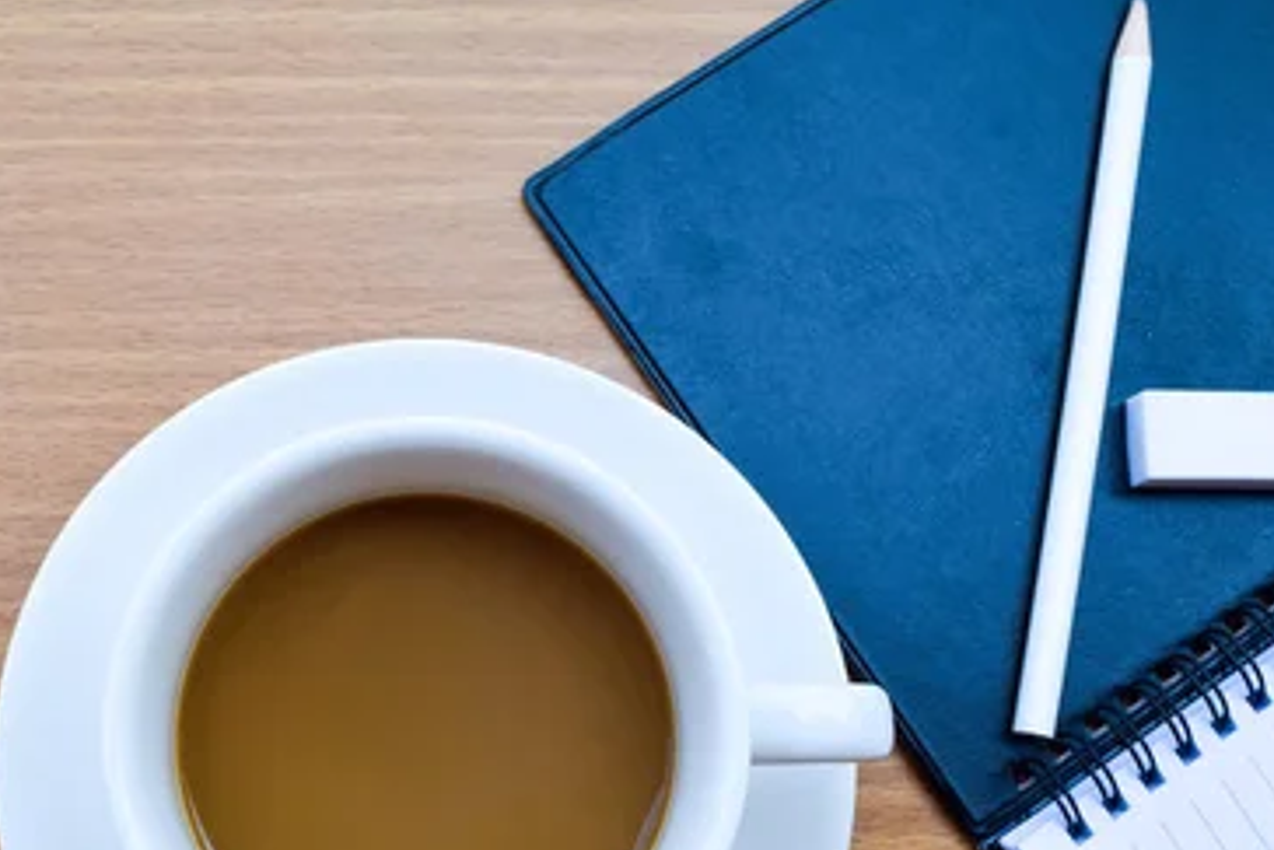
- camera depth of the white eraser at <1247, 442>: 18in
